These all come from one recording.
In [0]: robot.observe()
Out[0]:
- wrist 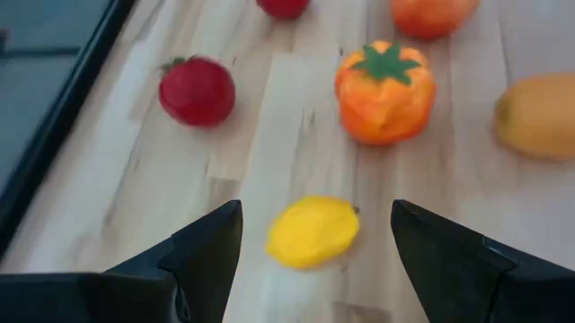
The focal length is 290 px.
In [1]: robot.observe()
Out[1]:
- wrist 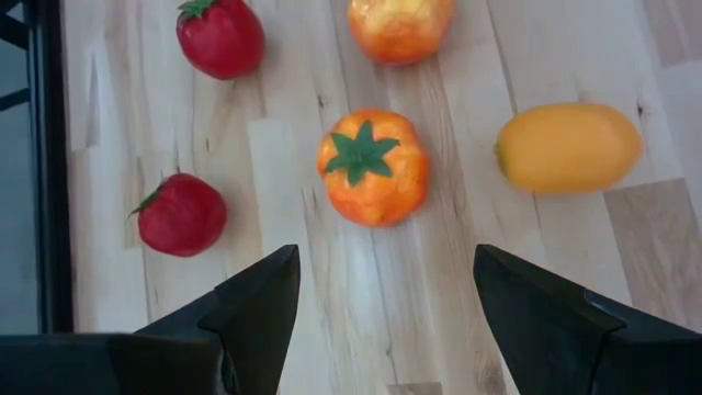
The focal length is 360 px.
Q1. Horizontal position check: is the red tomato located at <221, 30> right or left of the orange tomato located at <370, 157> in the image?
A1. left

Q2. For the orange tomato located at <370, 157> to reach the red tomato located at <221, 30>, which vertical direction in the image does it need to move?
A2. up

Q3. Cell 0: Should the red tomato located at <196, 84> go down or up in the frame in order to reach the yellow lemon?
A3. down

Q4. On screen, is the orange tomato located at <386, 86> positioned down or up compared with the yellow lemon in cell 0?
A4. up

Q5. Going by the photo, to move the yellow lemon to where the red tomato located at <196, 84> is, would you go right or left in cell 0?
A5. left

